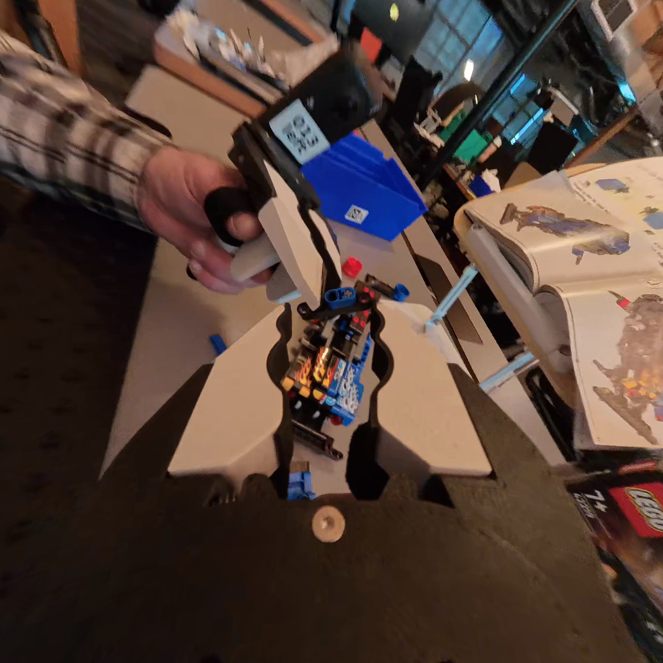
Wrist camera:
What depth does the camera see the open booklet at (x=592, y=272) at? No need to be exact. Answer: Approx. 29cm
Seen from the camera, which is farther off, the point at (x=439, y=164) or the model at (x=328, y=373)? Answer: The point at (x=439, y=164)
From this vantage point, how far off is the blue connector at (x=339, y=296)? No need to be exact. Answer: Approx. 14cm
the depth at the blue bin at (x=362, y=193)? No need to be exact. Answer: Approx. 51cm
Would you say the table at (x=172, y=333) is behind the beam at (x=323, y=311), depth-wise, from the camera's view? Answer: Yep
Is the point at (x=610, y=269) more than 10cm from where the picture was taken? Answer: Yep
